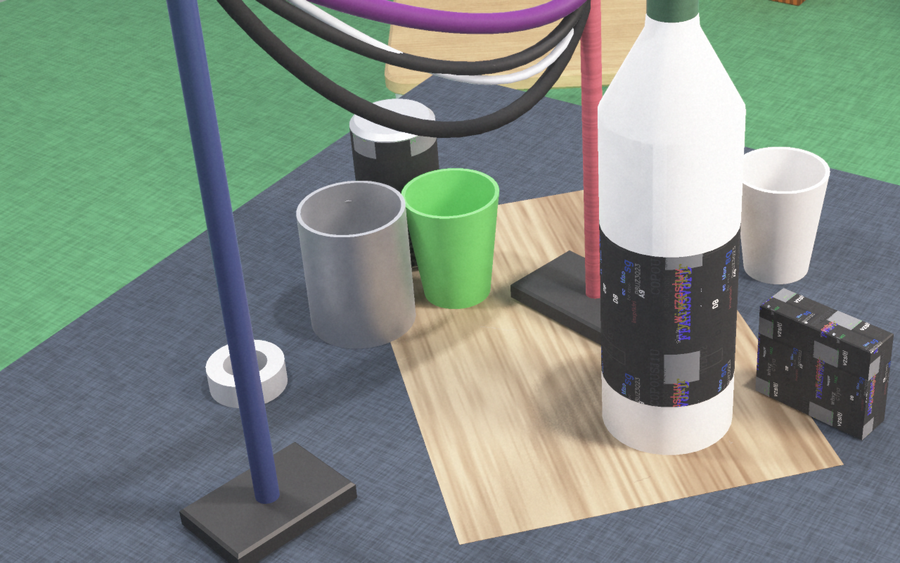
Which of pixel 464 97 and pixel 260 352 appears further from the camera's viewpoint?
pixel 464 97

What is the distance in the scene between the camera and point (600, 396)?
3.545 ft

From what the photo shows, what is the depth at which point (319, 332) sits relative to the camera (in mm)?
1157

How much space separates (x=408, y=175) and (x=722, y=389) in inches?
12.13

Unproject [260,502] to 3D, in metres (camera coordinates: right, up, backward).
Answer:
(-0.120, -0.140, -0.988)

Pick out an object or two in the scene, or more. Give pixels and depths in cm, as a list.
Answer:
- mug (358, 266): 110.7 cm

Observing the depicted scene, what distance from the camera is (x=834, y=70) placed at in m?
3.298

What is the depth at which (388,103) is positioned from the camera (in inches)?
47.49

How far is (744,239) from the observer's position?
3.856 ft

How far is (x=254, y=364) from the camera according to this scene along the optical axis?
36.69 inches

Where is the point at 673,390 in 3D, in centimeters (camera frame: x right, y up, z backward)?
(14.3, -6.9, -99.4)

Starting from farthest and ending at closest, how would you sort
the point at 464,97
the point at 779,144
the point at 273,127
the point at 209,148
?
1. the point at 273,127
2. the point at 779,144
3. the point at 464,97
4. the point at 209,148

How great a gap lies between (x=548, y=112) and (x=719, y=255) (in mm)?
516

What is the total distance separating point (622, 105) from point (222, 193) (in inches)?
9.37

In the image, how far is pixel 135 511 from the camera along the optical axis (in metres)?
1.013

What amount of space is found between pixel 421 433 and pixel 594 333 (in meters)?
0.156

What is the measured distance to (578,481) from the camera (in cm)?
100.8

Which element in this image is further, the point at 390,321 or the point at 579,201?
the point at 579,201
